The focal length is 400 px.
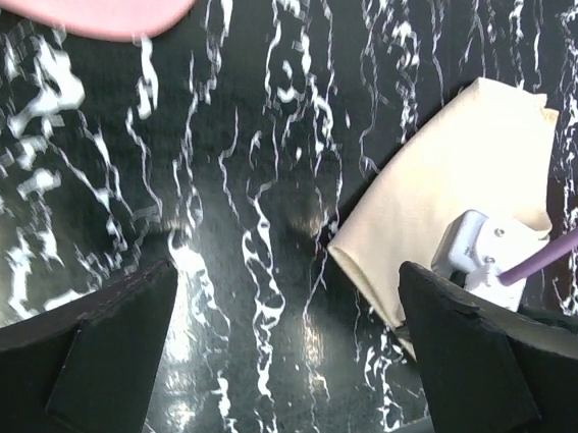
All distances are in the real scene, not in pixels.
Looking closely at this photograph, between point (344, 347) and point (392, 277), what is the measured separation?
7.6 cm

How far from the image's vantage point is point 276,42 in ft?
1.037

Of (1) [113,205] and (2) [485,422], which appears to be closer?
(2) [485,422]

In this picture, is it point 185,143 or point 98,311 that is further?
point 185,143

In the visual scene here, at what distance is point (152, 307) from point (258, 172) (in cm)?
20.0

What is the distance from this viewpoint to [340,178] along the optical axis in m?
0.346

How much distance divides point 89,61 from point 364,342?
310 mm

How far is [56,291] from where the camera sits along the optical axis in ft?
0.806

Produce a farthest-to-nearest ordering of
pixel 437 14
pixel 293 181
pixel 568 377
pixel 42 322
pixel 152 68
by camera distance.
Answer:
1. pixel 437 14
2. pixel 293 181
3. pixel 152 68
4. pixel 42 322
5. pixel 568 377

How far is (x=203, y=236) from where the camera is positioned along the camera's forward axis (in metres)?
0.289

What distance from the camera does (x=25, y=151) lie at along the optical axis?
23.7 centimetres

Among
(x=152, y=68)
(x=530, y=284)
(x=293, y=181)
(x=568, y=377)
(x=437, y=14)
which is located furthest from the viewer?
(x=530, y=284)

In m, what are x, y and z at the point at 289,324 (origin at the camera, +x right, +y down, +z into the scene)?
(0.000, 0.088, 0.323)

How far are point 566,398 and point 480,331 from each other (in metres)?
0.026

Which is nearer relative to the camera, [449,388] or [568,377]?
[568,377]

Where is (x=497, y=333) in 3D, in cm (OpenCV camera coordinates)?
(4.3, 2.4, 8.0)

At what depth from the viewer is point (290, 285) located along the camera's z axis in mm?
323

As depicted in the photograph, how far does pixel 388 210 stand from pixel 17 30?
0.298 meters

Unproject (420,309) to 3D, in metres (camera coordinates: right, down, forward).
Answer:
(0.042, 0.030, 0.125)

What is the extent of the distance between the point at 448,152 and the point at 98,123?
1.027ft

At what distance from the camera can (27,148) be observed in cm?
23.7

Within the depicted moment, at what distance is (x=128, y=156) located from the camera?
0.868ft

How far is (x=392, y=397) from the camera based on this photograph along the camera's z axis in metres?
0.378
